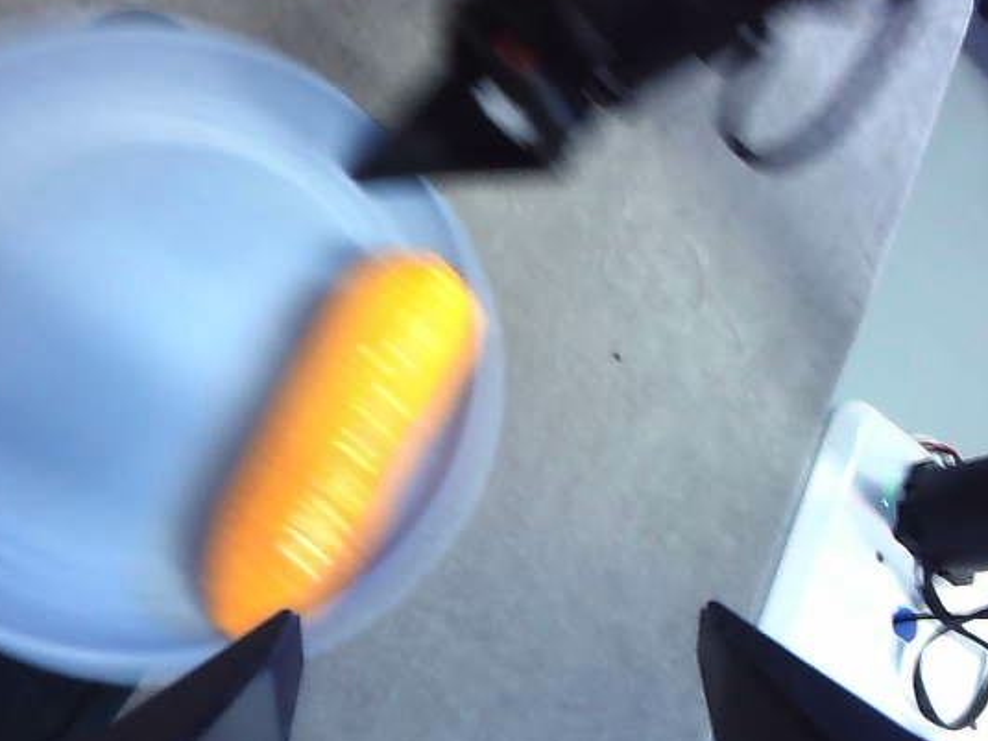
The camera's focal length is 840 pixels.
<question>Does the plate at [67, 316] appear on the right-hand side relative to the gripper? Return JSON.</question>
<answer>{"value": false}</answer>
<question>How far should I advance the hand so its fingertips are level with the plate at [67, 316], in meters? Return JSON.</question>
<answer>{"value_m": 0.173}</answer>
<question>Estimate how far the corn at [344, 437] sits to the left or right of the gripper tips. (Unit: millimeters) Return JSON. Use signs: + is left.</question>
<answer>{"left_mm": 57}</answer>
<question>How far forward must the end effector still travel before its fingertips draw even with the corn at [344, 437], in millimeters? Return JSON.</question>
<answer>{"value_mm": 172}</answer>
